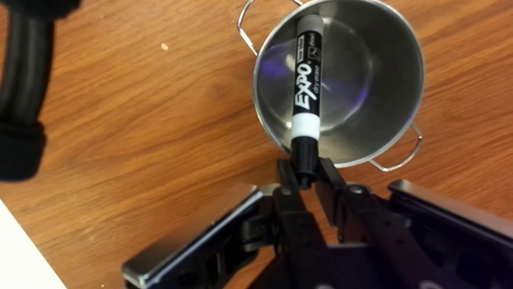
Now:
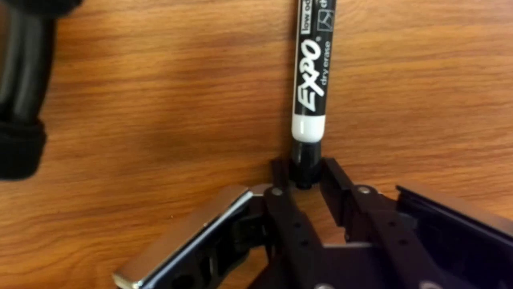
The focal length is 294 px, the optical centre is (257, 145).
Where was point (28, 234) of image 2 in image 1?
hidden
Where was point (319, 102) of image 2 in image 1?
moved
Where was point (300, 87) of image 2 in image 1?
moved
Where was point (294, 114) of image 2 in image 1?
moved
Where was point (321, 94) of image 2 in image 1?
moved
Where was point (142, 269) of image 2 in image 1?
on the gripper
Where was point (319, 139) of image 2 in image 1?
moved
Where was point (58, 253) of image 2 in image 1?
hidden
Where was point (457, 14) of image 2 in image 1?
out of view
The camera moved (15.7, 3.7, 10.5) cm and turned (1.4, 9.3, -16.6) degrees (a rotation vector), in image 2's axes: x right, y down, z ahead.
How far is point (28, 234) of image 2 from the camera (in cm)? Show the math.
Same point in image 1: hidden, so can't triangulate
Estimated depth ≈ 18.6 cm
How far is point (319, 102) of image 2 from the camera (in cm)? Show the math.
Same point in image 1: it moved, so can't triangulate
Estimated depth ≈ 15.5 cm
